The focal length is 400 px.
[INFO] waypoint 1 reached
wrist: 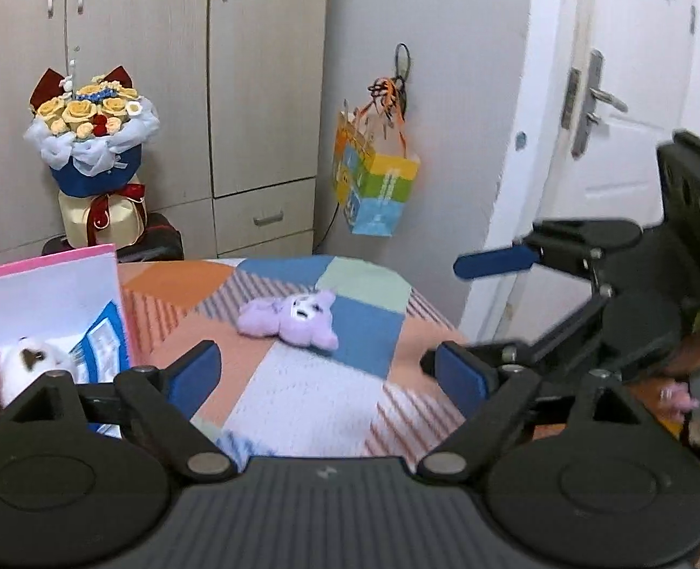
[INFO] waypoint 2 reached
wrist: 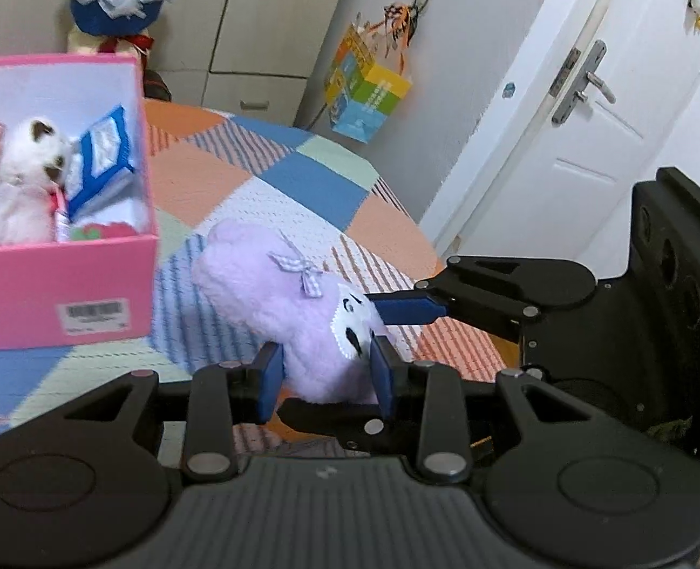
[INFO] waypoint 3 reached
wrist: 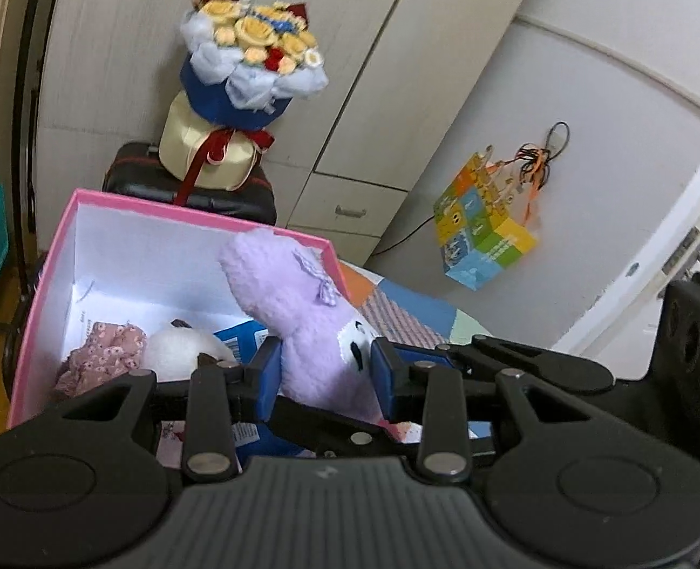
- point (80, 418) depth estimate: 7.0 centimeters
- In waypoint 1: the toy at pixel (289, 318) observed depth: 41.4 centimeters
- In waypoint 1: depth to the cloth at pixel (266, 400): 36.8 centimeters
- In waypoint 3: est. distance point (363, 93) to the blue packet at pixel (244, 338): 78.2 centimeters
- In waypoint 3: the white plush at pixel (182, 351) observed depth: 22.6 centimeters
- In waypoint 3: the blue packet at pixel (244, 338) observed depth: 31.7 centimeters
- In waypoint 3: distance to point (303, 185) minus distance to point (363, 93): 14.8 centimeters
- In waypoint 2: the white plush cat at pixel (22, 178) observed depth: 25.8 centimeters
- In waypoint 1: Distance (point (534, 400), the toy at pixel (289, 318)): 34.6 centimeters
